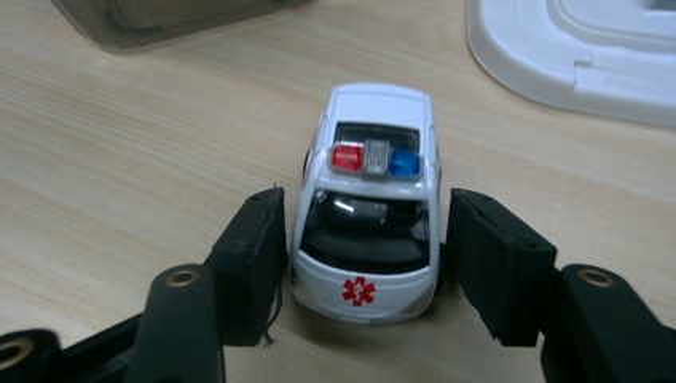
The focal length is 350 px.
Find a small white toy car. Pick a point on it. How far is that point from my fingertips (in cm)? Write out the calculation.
Where the fingertips would meet: pixel (364, 211), depth ≈ 11.2 cm
Small white toy car: pixel (364, 254), depth ≈ 8.0 cm
Forward = object depth − fingertip depth = 8.0 − 11.2 = -3.2 cm
Right of the fingertips ≈ -0.3 cm
Down from the fingertips ≈ 0.8 cm
Straight-line distance = √(forward² + right² + down²) = √((-3.2)² + (-0.3)² + 0.8²) = 3.3 cm
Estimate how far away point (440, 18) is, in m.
0.17
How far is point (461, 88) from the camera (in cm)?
14.9
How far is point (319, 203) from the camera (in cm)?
8.4
